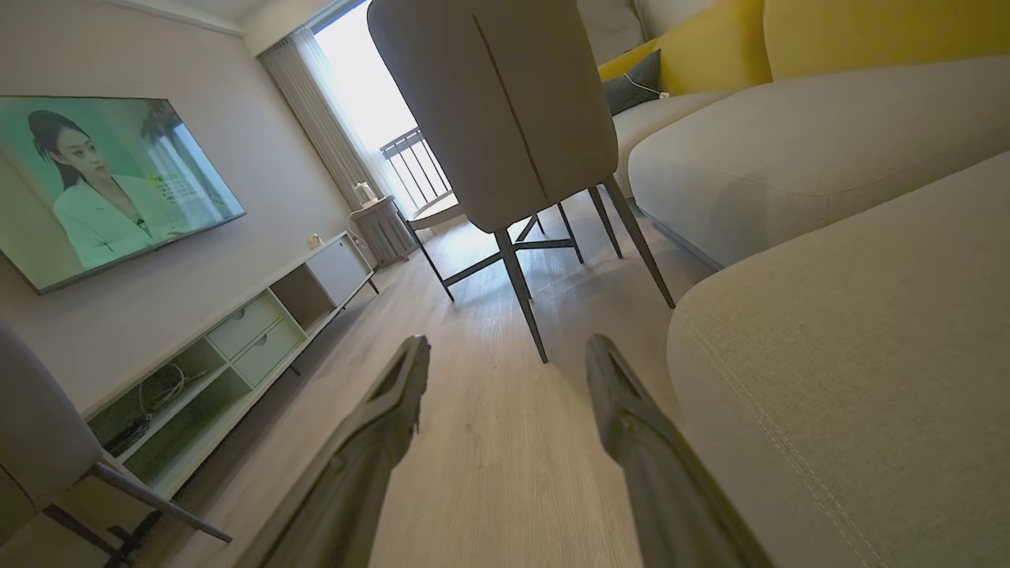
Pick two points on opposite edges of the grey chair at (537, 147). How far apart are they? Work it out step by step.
True span ≈ 41.3 cm
Edge pixels: (451, 184), (611, 116)
Apparent span = √((611 - 451)² + (184 - 116)²) = 174 px
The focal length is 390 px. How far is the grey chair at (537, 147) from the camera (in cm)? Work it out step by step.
Distance = focal length · true span / apparent span = 390 · 41.3 / 174 = 92.6 cm
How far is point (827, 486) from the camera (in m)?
0.247
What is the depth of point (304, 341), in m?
2.042
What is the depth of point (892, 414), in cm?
24.4
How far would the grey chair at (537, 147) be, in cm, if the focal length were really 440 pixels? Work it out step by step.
Distance = focal length · true span / apparent span = 440 · 41.3 / 174 = 104.4 cm
